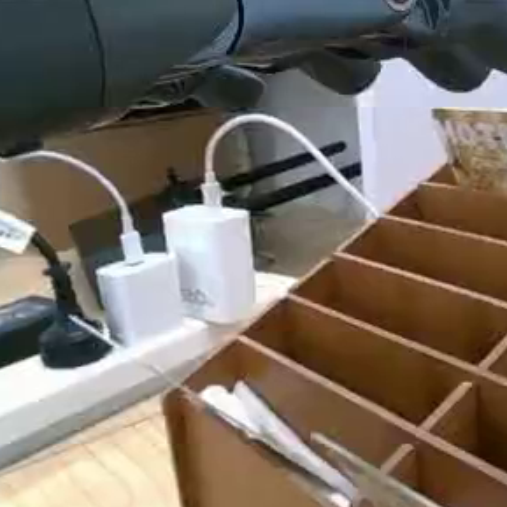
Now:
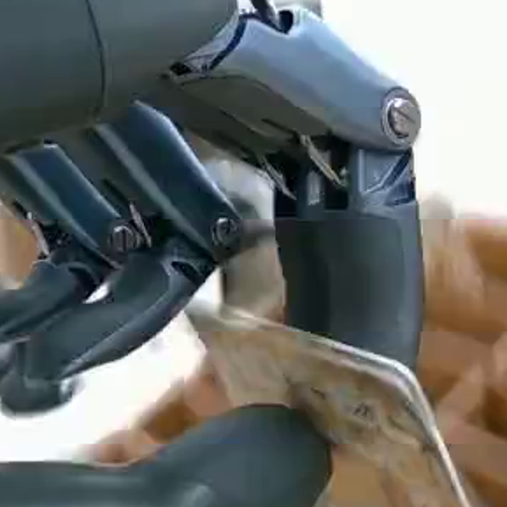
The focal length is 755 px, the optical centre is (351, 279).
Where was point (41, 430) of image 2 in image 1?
[85, 377]
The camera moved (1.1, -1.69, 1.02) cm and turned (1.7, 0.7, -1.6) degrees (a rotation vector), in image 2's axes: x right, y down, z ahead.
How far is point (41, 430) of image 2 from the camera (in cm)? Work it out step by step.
Match in image 1: (85, 377)
Lens distortion: small
With the camera's turn undone = (85, 377) rotated by (-1.7, -0.7, 1.6) degrees = (70, 393)
Disparity in y = 393 - 430 = -37 px
Pixels from centre = 393 - 279 = 114 px
Depth = (focal length × move down - pixels from centre × move ahead) / disparity = (755 × (-1.69) - 114 × 1.02) / (-37) = (-1275.95 - 116.28) / (-37) = -1392.23 / (-37) = 37.6 cm
